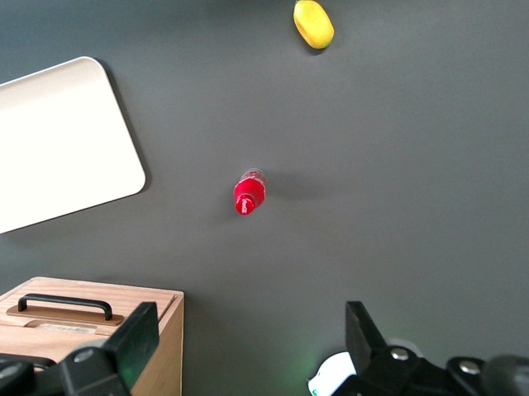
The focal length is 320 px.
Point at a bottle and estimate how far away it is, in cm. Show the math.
Pixel: (250, 189)
Endpoints: (234, 191), (264, 191)
Span in pixels = 264 - 234 = 30 px
True span ≈ 5.0 cm
Depth = focal length × true span / span in pixels = 320 × 5.0 / 30 = 53.3 cm
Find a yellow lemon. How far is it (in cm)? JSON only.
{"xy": [311, 18], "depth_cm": 52.5}
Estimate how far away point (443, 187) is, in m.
0.62
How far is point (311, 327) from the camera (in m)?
0.70
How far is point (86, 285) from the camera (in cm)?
67.6
